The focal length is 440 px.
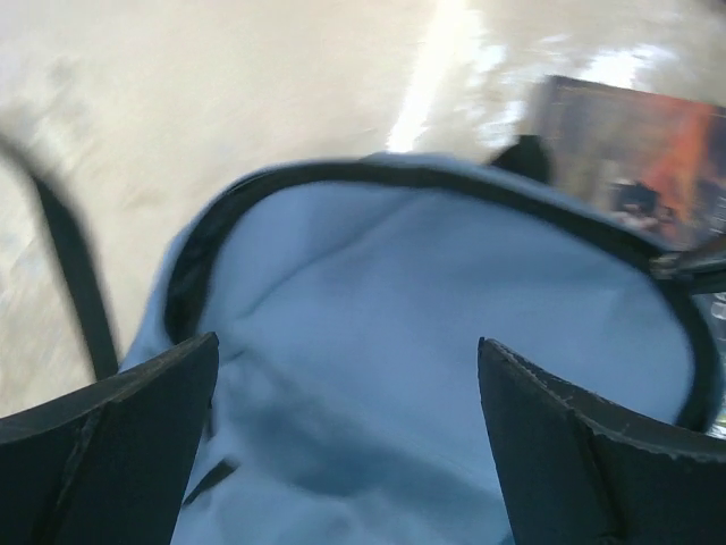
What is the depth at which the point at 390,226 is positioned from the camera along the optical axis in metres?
0.247

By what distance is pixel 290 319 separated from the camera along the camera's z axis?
287 millimetres

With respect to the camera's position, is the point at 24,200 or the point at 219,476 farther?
the point at 24,200

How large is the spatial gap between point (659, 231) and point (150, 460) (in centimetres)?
29.7

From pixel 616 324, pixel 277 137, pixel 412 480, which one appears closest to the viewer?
pixel 616 324

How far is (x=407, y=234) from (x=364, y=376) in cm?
10.0

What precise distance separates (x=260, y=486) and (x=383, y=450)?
0.078 m

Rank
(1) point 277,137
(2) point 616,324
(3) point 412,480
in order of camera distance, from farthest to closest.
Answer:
(1) point 277,137 → (3) point 412,480 → (2) point 616,324

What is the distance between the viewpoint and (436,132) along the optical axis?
299 mm

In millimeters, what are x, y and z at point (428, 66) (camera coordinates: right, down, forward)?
(39, -140, 295)

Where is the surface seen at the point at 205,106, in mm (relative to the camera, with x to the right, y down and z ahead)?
(-116, -120, 311)

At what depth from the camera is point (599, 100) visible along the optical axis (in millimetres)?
269

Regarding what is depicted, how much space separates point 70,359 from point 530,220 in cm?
34.9

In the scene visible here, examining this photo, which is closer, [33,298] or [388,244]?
[388,244]

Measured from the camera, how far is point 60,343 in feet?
1.118

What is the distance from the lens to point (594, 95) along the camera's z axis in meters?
0.269

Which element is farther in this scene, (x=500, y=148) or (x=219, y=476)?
(x=500, y=148)

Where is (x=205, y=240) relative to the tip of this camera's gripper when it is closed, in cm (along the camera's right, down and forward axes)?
(-8.1, -4.4, 9.2)

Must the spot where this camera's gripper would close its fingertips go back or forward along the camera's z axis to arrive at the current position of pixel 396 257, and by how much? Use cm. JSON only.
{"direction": "forward", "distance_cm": 11.1}

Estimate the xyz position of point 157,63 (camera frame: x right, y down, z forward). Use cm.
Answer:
(-15.1, -15.1, 31.0)

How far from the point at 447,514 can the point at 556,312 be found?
0.137 m

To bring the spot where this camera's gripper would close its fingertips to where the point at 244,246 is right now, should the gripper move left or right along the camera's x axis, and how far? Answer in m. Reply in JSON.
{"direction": "left", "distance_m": 0.063}

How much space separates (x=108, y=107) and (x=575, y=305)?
0.341 meters

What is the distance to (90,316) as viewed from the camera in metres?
0.336

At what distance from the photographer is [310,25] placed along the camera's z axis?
298 millimetres

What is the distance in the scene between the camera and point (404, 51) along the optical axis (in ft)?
0.968

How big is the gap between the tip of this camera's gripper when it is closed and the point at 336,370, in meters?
0.148
